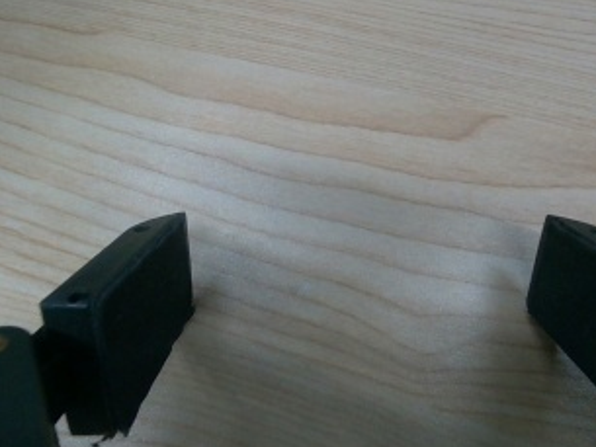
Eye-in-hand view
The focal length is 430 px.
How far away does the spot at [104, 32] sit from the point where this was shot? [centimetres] 14.9 centimetres
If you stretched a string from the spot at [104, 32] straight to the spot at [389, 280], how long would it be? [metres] 0.129 metres
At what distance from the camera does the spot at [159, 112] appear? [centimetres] 13.1 centimetres
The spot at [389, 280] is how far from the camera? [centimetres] 10.3 centimetres
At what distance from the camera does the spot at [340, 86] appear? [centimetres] 13.3 centimetres
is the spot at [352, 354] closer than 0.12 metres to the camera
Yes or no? Yes
